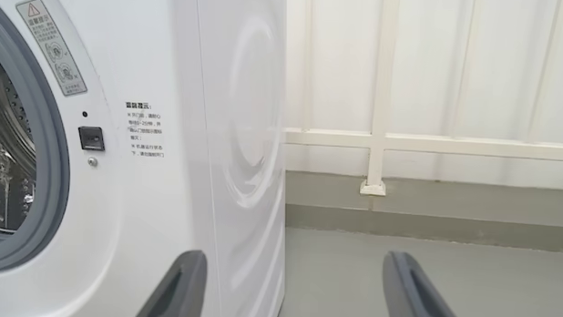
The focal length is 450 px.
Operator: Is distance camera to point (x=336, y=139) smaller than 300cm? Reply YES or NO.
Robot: YES
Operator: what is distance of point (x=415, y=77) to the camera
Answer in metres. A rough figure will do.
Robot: 1.17m
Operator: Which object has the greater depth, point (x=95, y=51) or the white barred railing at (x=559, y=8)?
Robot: The white barred railing at (x=559, y=8)
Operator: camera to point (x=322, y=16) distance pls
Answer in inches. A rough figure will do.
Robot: 46in
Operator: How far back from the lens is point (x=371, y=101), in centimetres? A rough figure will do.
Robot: 120cm
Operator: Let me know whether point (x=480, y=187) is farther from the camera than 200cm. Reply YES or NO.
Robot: NO
